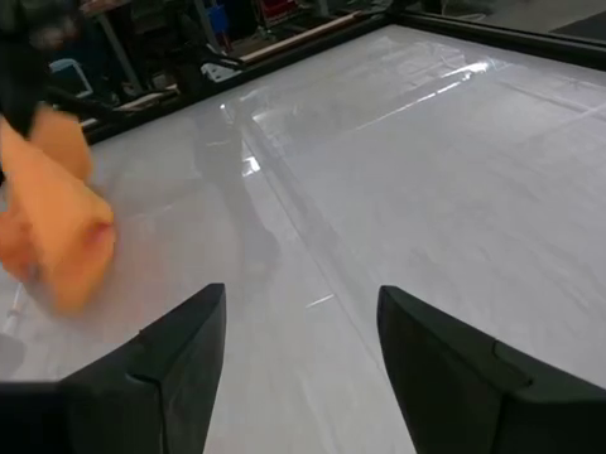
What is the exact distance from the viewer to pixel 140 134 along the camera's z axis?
2.123 feet

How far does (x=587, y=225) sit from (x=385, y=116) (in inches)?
9.55

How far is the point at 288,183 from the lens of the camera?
407 millimetres

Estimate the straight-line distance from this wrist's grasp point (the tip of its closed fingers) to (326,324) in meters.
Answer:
0.160

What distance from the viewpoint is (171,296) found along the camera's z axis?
12.60 inches

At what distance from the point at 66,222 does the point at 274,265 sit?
0.543 ft

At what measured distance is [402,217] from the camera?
326 mm

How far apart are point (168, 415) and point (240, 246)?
0.290m

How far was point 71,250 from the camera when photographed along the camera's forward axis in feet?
1.000

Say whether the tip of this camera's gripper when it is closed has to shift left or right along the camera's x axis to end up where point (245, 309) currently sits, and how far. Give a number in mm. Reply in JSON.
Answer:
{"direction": "left", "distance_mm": 43}

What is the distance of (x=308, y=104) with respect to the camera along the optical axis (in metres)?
0.550

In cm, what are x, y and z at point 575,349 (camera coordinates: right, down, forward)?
(13.5, 6.2, 21.5)

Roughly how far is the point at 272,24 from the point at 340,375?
3594mm

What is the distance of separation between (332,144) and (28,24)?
0.301m

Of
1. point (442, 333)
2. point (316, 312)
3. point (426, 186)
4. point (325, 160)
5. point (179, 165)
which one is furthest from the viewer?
point (179, 165)

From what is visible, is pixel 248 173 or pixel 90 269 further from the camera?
pixel 248 173

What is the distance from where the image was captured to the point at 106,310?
32.5 centimetres

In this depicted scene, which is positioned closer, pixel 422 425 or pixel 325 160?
pixel 422 425

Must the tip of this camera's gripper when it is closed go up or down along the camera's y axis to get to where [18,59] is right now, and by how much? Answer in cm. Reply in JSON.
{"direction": "up", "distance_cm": 16.3}

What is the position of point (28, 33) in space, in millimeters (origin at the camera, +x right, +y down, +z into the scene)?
(-234, -165, 326)

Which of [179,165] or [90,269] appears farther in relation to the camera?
[179,165]

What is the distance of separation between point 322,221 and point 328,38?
494 millimetres

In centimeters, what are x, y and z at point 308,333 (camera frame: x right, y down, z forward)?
(0.3, 6.8, 26.0)

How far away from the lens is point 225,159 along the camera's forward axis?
0.489 m

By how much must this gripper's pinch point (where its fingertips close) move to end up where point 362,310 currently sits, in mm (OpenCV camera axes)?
(37, 35, 155)

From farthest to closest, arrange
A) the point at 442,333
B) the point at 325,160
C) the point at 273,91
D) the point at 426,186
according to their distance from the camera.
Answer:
the point at 273,91
the point at 325,160
the point at 426,186
the point at 442,333

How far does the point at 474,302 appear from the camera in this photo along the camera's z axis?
0.251 m
